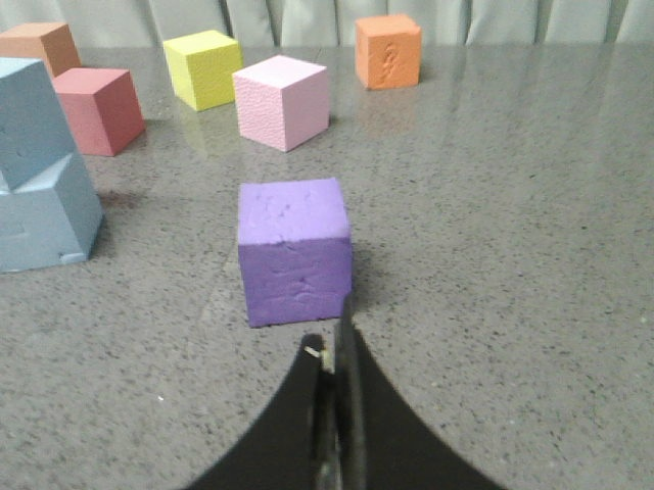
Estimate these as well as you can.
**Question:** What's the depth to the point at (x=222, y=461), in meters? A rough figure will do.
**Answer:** 0.07 m.

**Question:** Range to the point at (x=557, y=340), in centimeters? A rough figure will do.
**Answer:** 27 cm.

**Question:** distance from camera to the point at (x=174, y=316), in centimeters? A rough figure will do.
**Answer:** 29 cm.

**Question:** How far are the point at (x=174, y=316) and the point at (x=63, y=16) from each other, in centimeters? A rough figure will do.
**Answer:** 64 cm.

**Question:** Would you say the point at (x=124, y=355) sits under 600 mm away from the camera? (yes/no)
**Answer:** Yes.

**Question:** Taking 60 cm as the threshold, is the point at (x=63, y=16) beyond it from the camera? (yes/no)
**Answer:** Yes.

